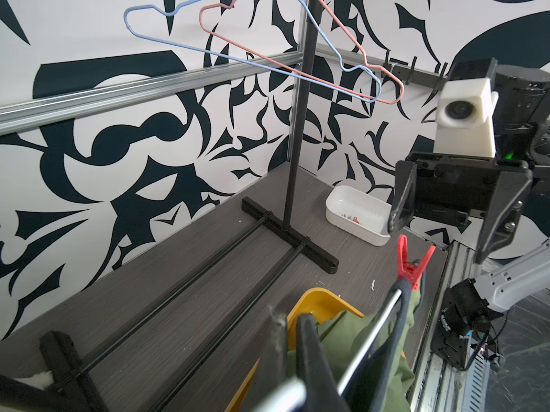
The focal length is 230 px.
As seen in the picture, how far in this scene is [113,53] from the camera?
1.472 feet

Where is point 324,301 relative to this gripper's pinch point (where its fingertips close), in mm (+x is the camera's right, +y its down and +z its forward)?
(119, 173, 475)

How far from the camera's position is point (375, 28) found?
64.3 cm

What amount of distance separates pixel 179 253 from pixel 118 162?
0.926 ft

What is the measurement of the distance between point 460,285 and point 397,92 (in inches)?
21.20

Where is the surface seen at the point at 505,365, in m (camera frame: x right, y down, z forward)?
(0.544, 0.353, 0.524)

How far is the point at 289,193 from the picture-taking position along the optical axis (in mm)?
644

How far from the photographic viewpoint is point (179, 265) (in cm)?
67.4

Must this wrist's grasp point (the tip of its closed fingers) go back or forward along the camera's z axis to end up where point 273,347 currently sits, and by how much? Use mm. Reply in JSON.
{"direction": "back", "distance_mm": 19}

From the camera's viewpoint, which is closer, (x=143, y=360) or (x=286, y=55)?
(x=143, y=360)

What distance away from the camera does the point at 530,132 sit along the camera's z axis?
0.763ft

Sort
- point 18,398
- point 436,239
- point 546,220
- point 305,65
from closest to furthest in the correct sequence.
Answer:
point 18,398, point 305,65, point 546,220, point 436,239

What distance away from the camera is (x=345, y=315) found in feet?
1.51

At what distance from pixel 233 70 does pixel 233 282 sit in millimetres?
546

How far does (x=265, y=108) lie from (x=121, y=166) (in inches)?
19.44

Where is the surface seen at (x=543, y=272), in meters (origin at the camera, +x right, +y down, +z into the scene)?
(0.495, 0.115, 0.400)

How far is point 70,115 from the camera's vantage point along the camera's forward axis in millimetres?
427

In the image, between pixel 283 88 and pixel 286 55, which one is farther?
pixel 283 88

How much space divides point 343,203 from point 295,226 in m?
0.23

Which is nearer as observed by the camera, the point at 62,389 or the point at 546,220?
the point at 62,389

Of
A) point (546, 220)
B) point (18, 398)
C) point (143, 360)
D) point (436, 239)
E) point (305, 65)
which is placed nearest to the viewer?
point (18, 398)

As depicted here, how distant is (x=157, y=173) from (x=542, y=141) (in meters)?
0.73

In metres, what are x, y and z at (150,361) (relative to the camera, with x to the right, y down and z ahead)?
(-0.260, 0.306, 0.511)

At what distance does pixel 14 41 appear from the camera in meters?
0.36

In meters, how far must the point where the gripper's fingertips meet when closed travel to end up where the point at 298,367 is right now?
0.03

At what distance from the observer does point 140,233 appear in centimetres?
68.0

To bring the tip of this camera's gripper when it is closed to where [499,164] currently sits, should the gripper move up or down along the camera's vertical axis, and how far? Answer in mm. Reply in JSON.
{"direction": "up", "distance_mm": 81}
